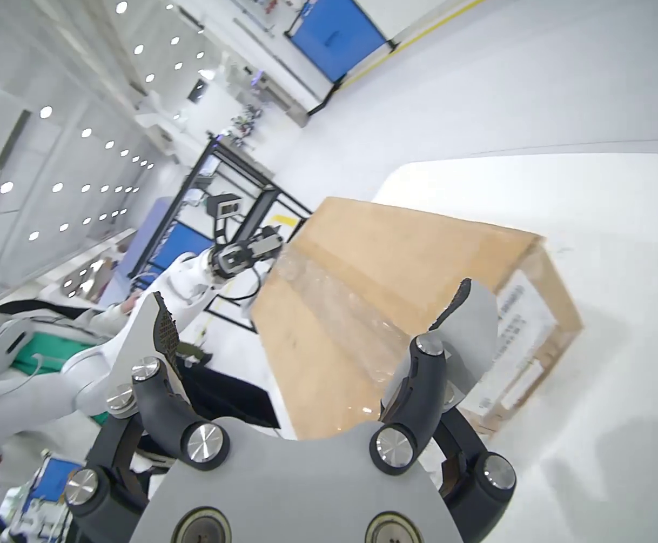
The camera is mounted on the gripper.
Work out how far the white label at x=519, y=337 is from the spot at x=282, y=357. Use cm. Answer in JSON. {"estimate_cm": 23.0}
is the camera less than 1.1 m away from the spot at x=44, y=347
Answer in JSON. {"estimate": true}
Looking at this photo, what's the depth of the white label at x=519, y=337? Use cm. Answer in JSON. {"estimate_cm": 19.8}
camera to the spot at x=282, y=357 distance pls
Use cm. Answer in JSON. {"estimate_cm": 30.1}
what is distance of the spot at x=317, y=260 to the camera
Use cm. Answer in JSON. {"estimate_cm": 34.8}
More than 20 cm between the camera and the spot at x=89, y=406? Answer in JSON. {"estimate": true}
